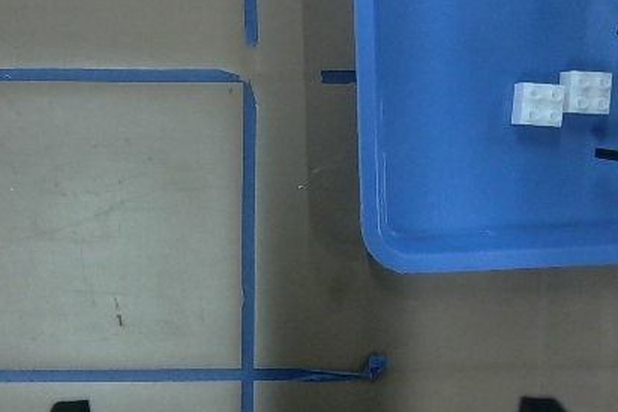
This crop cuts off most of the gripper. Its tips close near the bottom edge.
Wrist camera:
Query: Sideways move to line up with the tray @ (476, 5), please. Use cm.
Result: right 16.1 centimeters
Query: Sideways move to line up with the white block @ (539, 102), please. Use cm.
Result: right 20.4 centimeters
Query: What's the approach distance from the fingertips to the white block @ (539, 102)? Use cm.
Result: around 37.6 centimeters
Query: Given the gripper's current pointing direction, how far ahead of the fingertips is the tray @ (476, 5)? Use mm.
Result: around 397 millimeters
